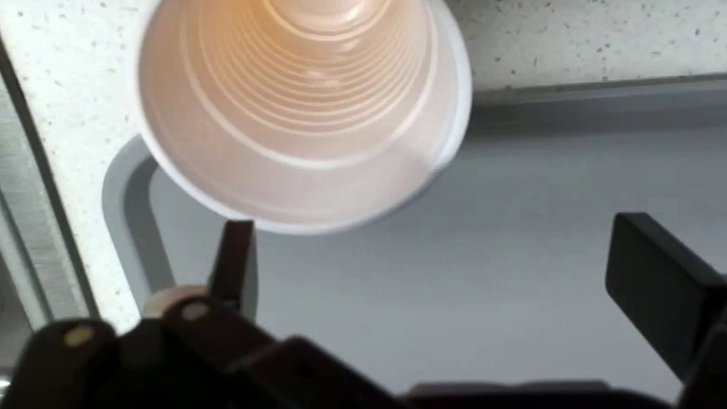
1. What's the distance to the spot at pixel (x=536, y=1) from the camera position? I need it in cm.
28.4 cm.
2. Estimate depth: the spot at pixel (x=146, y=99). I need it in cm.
19.2 cm.
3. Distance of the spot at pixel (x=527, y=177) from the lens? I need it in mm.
331 mm.
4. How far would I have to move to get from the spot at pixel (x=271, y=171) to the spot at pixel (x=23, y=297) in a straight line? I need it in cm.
24.6 cm.
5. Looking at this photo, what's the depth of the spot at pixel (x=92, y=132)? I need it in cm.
32.5 cm.
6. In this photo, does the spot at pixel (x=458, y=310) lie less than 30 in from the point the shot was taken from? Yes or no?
Yes.
